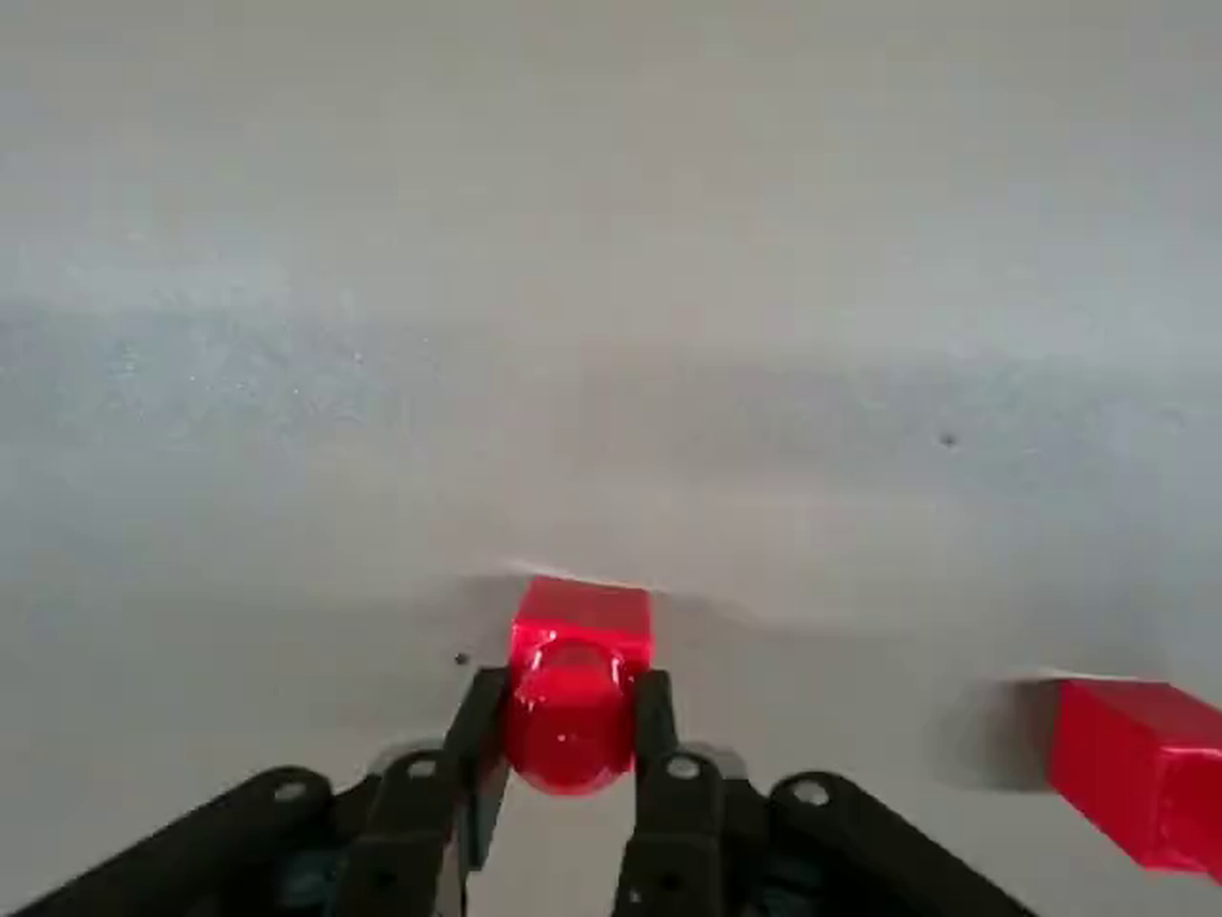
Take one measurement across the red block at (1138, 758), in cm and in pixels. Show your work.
True size ≈ 4.4 cm
Edges: (1134, 858), (1142, 683)
Apparent size = sqrt((1142 - 1134)^2 + (858 - 683)^2) = 175 px
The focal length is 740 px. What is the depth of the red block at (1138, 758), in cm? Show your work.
Distance from the camera = focal length * true size / apparent size = 740 * 4.4 / 175 = 18.6 cm
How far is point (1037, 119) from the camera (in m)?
0.180
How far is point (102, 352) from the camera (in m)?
0.183
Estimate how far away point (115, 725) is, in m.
0.194
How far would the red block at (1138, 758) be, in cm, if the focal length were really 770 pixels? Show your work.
Distance from the camera = focal length * true size / apparent size = 770 * 4.4 / 175 = 19.4 cm
